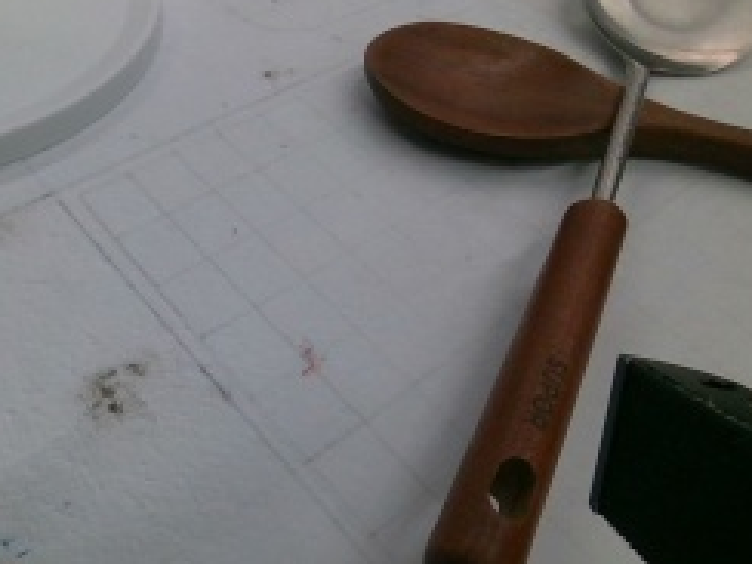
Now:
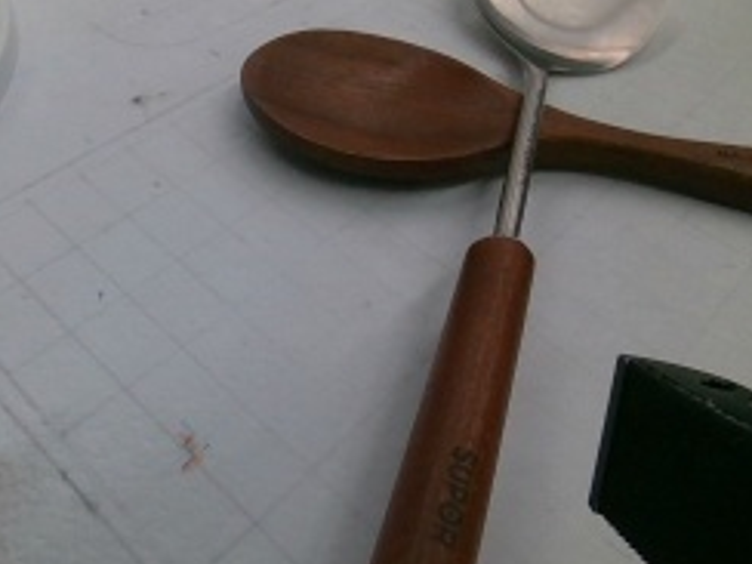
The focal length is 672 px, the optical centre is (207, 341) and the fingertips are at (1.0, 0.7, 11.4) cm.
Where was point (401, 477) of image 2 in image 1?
[499, 380]
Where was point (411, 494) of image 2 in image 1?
[508, 389]
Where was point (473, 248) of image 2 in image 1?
[570, 209]
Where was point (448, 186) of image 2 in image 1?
[547, 165]
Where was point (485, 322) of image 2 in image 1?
[580, 264]
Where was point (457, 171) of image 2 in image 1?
[557, 152]
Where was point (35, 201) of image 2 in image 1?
[179, 152]
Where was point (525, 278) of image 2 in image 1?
[619, 235]
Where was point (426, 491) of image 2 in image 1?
[522, 387]
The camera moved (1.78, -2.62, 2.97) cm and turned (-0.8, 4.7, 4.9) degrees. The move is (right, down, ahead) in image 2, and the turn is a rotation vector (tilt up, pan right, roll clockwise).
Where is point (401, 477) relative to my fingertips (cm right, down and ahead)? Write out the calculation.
Match in image 1: (499, 380)
Lens distortion: small
With the camera's turn undone = (499, 380) rotated by (0.8, -4.7, -4.9) degrees = (437, 348)
Disparity in y = 348 - 477 = -129 px
Pixels from centre = 348 - 341 = 7 px
Depth = (focal length * move down - pixels from centre * move ahead) / disparity = (672 * (-2.62) - 7 * 2.97) / (-129) = (-1760.64 - 20.79) / (-129) = -1781.43 / (-129) = 13.8 cm
Right of the camera = (x - centre x) * depth / focal length = (401 - 207) * 13.8 / 672 = 4.0 cm
Down from the camera = (y - centre y) * depth / focal length = (477 - 341) * 13.8 / 672 = 2.8 cm
From the fingertips = (right, down, depth) - fingertips = (4.0, 2.8, 13.8) - (1.0, 0.7, 11.4) = (3.0, 2.1, 2.4) cm
Is that point where the fingertips would close? no
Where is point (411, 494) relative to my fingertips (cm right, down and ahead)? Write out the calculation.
Match in image 1: (508, 389)
Lens distortion: small
With the camera's turn undone = (508, 389) rotated by (0.8, -4.7, -4.9) degrees = (446, 355)
Disparity in y = 355 - 494 = -139 px
Pixels from centre = 355 - 341 = 14 px
Depth = (focal length * move down - pixels from centre * move ahead) / disparity = (672 * (-2.62) - 14 * 2.97) / (-139) = (-1760.64 - 41.58) / (-139) = -1802.22 / (-139) = 13.0 cm
Right of the camera = (x - centre x) * depth / focal length = (411 - 207) * 13.0 / 672 = 3.9 cm
Down from the camera = (y - centre y) * depth / focal length = (494 - 341) * 13.0 / 672 = 3.0 cm
From the fingertips = (right, down, depth) - fingertips = (3.9, 3.0, 13.0) - (1.0, 0.7, 11.4) = (2.9, 2.3, 1.6) cm
Is that point where the fingertips would close? no
